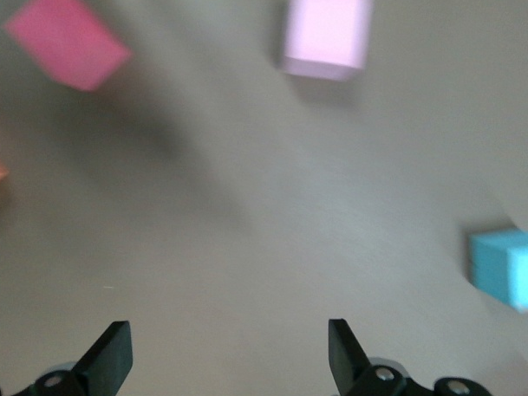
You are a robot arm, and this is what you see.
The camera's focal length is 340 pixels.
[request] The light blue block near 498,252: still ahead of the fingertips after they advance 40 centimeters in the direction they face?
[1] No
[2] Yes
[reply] 1
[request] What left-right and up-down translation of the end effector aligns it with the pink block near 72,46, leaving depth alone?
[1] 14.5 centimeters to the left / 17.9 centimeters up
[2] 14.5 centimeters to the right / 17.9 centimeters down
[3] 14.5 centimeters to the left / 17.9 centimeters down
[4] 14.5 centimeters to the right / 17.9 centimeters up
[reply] 1
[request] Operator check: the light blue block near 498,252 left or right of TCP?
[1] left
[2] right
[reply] 2
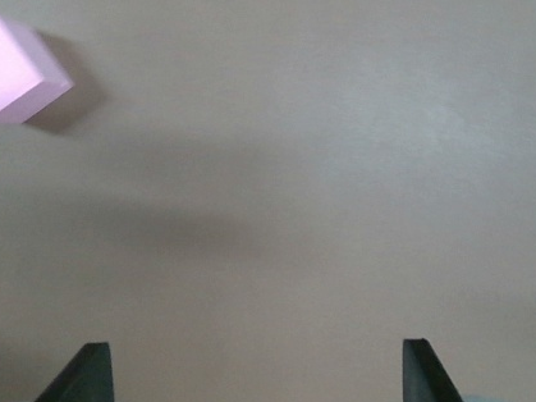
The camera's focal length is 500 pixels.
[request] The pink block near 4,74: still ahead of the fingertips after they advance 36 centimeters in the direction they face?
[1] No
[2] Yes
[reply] 1
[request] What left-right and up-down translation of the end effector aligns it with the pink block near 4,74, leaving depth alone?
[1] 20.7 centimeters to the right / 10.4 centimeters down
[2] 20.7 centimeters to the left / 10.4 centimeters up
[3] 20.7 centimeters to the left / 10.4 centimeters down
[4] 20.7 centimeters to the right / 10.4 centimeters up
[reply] 2
